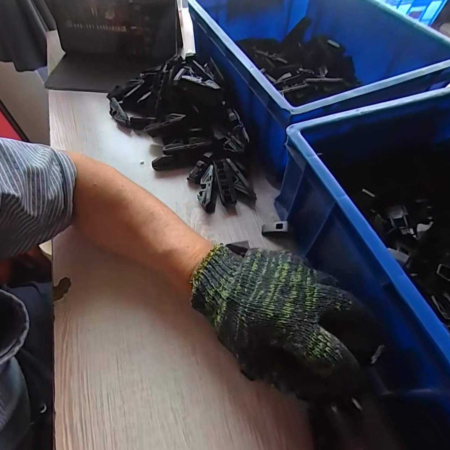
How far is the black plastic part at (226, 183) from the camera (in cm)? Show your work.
Endpoints: (219, 159), (230, 208)
Real size ≈ 7.0 cm
Apparent size = √((230 - 219)² + (208 - 159)²) = 50 px
Focal length ≈ 290 px
Distance = focal length × real size / apparent size = 290 × 7.0 / 50 = 40.6 cm
